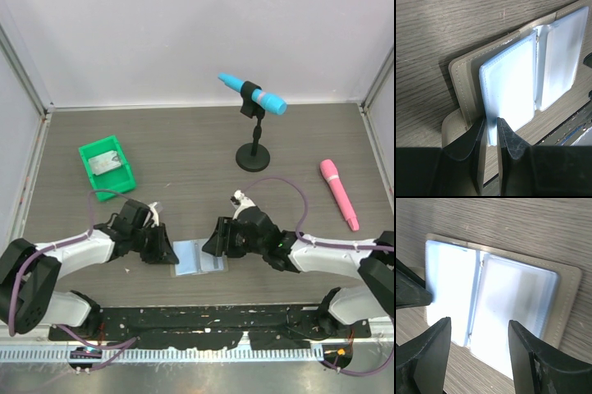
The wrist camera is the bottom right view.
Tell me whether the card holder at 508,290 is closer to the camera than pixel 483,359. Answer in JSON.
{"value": true}

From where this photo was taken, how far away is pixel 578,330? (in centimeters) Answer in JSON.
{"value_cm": 15.0}

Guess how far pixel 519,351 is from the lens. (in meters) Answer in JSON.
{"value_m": 0.104}

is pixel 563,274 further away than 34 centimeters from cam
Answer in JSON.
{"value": false}

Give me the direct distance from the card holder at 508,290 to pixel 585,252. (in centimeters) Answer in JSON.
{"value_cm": 6.0}

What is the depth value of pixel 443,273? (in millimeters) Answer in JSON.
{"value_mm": 204}

